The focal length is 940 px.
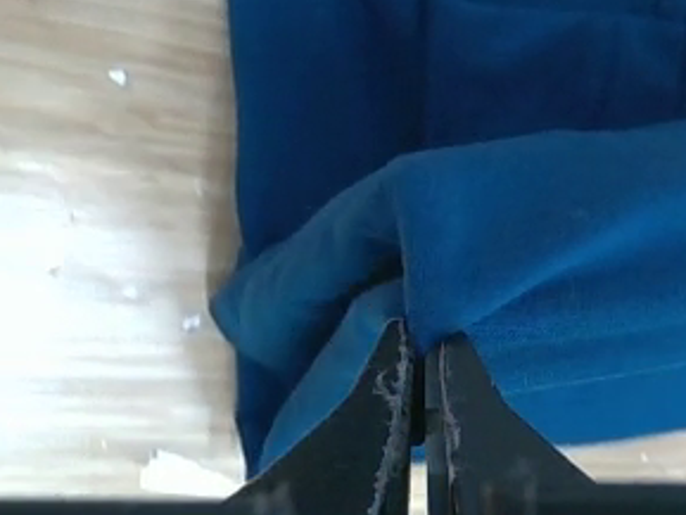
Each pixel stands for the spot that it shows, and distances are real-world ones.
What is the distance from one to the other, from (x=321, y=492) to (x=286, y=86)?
20.3cm

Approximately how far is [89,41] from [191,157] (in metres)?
0.042

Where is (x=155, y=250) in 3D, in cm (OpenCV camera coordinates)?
(-5.4, -0.2, 27.9)

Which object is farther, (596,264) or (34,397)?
(34,397)

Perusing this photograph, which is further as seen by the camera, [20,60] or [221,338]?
[221,338]

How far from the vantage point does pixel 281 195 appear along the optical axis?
11.10 inches

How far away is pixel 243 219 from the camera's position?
0.924ft

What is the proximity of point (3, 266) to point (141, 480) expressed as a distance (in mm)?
81

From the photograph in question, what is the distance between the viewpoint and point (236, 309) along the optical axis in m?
0.277

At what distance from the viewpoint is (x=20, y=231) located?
0.264 metres

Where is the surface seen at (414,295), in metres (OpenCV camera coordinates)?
(0.012, 0.006, 0.150)

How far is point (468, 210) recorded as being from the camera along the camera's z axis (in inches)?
6.54

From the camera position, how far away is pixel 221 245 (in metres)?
0.286

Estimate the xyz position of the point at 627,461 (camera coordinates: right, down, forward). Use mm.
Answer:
(119, 85, 380)

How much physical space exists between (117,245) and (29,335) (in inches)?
1.37

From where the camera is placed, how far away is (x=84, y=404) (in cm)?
28.6

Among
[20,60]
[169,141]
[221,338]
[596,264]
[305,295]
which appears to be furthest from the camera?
[221,338]

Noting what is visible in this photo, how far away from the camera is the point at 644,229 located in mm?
175

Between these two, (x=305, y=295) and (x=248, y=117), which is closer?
(x=305, y=295)

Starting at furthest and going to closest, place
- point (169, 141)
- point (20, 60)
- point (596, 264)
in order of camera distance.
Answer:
1. point (169, 141)
2. point (20, 60)
3. point (596, 264)

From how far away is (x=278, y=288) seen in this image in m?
0.233

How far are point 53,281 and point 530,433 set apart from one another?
0.657ft

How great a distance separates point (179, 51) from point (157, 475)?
13.2cm
